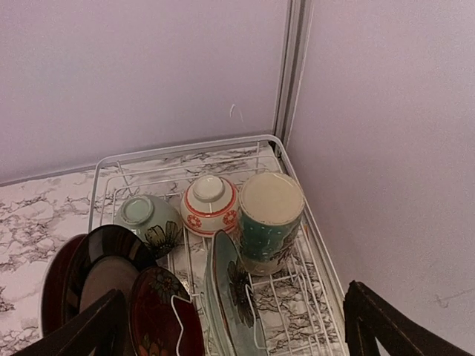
**After a horizontal flip of this frame, like a selfie preview, where would the black-rimmed plate at (96, 263) appear: left or right?**
right

**A card covers exactly one half of the image, left or right. Which half must it be if the part of the black-rimmed plate at (96, 263) is showing?**
right

**If I flick the pale green bowl at (145, 215) sideways toward whichever left-or-right border of the image is farthest, does it go left or right?**
right

**After flipping this image so top swaps with bottom, is the dark red patterned plate at (159, 315) on the right or left?**
left

